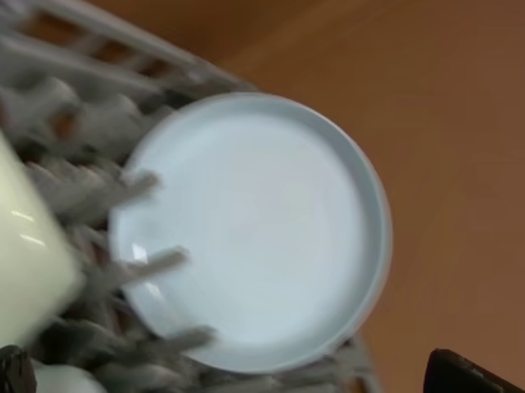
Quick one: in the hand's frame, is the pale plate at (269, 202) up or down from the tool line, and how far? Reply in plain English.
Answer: The TCP, moving up or down in the tool frame to center on the pale plate at (269, 202), needs to go 4.4 centimetres down.
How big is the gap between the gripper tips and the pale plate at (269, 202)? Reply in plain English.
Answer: The pale plate at (269, 202) sits 21.0 centimetres from the gripper's fingertips.
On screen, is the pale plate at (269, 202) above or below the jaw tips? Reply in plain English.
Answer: In the picture, the pale plate at (269, 202) is above the jaw tips.
